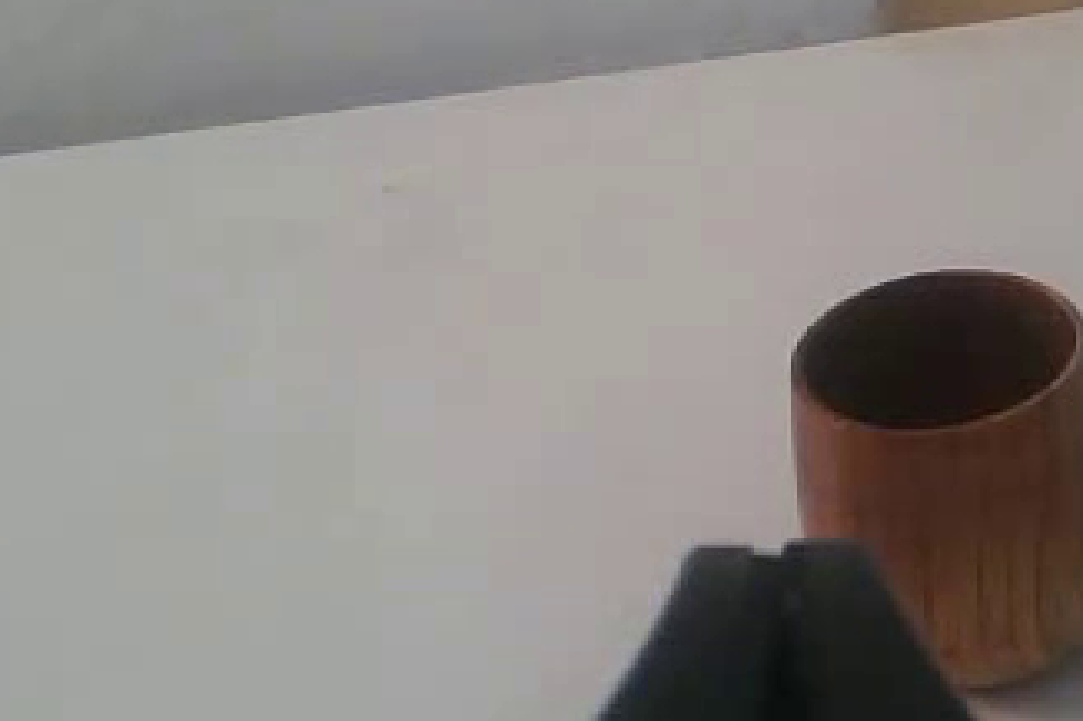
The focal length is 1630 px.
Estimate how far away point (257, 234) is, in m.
0.647
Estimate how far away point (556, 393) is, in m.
0.502
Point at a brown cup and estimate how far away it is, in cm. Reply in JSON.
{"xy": [965, 463], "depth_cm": 32.2}
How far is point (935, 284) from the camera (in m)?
0.372
